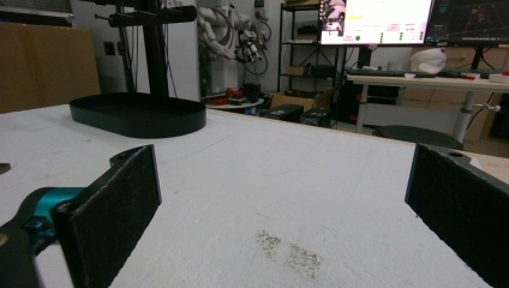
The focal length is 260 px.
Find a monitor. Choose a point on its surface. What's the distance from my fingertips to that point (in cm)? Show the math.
Where the fingertips would meet: pixel (274, 159), depth: about 11.2 cm
Monitor: pixel (382, 22), depth: about 151.5 cm
Forward = object depth - fingertip depth = 151.5 - 11.2 = 140.3 cm
Right of the fingertips: about 74.1 cm
Down from the fingertips: about -71.8 cm
Straight-line distance = sqrt(forward^2 + right^2 + down^2) = sqrt(140.3^2 + 74.1^2 + (-71.8)^2) = 174.2 cm
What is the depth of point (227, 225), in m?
0.20
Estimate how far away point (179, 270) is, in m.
0.16
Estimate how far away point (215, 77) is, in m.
2.58
